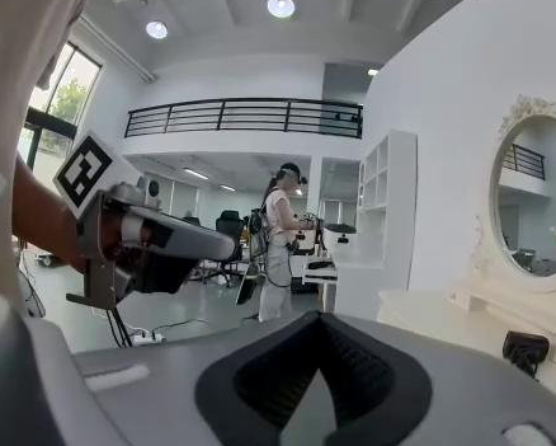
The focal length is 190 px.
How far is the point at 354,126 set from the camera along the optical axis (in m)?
3.268

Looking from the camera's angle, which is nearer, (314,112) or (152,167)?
(314,112)

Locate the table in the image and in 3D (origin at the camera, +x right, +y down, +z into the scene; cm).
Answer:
[472,324], at (64.0, 36.4, 39.7)

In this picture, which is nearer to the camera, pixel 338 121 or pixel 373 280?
pixel 373 280

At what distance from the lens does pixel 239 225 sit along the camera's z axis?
10.506ft

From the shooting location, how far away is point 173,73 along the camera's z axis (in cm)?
410.7

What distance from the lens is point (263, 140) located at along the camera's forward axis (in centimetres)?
358.1

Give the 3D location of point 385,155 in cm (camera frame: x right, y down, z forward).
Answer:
(90.2, -58.9, 141.4)

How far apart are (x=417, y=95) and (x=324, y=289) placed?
2.224 m

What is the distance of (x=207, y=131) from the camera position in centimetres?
381.4

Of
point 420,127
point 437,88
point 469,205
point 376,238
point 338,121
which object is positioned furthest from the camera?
point 338,121

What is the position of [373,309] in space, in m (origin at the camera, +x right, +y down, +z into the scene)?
(0.719, 0.686, 1.289)

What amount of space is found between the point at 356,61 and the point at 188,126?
395.9 cm

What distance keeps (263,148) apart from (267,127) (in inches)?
17.39

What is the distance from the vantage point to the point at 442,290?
77.4cm

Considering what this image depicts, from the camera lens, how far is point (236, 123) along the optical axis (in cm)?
371.9

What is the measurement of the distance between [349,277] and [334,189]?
3355mm

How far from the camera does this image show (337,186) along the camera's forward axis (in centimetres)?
432.6
